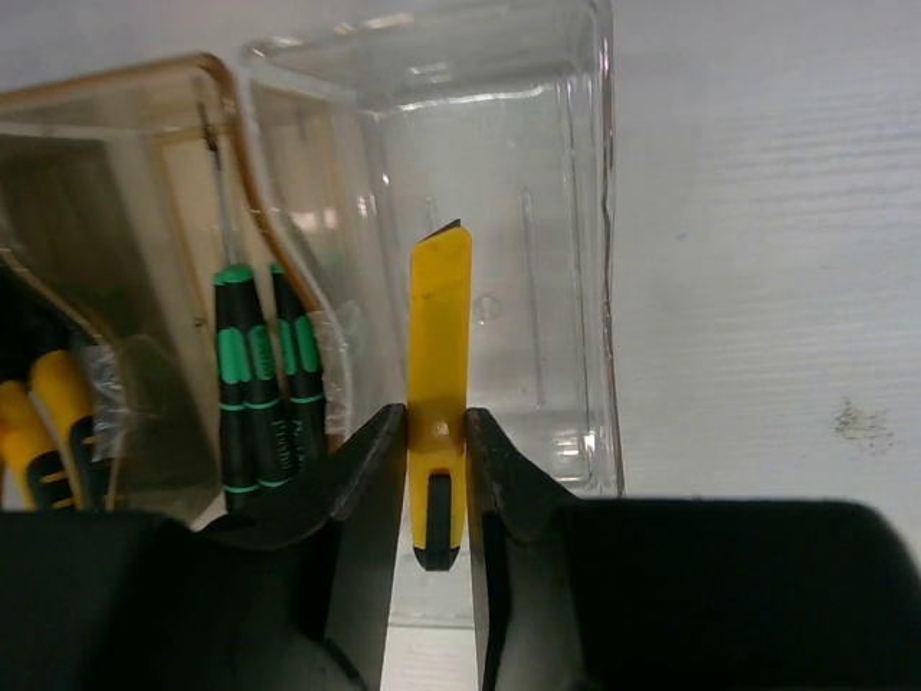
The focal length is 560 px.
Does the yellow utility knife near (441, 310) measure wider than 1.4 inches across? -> Nope.
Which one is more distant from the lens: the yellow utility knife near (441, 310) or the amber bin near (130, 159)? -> amber bin
